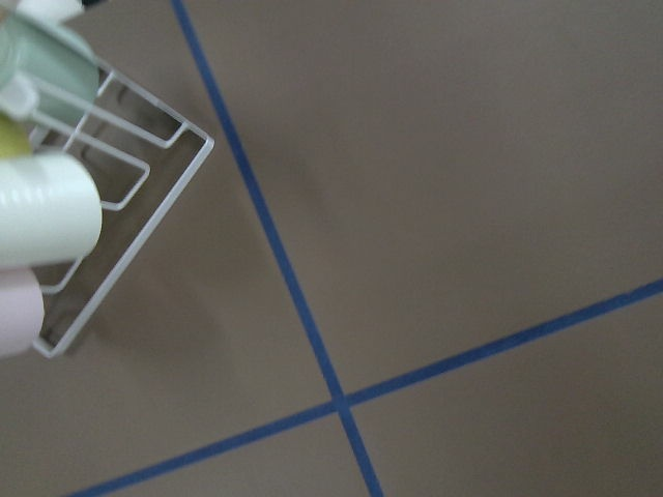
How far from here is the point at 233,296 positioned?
0.354 metres

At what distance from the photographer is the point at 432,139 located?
350mm

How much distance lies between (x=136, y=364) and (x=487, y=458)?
0.871 ft

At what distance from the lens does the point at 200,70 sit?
354 millimetres

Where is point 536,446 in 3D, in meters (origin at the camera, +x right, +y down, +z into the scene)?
(0.147, 0.141, 0.347)

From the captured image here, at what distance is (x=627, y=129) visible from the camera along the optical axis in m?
0.345

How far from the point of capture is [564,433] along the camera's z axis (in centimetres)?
34.7

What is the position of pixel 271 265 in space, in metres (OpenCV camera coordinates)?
(-0.044, 0.010, 0.353)

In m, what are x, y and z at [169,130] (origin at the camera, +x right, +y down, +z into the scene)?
(-0.120, -0.089, 0.356)

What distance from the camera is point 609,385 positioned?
346mm

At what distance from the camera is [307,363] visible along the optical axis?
1.156 feet

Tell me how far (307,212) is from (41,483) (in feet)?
0.930

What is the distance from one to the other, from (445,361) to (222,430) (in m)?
0.171

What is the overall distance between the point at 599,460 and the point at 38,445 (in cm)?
41.2

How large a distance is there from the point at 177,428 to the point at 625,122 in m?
0.394

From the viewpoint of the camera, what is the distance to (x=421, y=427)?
1.148 feet

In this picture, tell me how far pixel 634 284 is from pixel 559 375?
8.4 cm

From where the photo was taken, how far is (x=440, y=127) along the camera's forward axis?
350mm
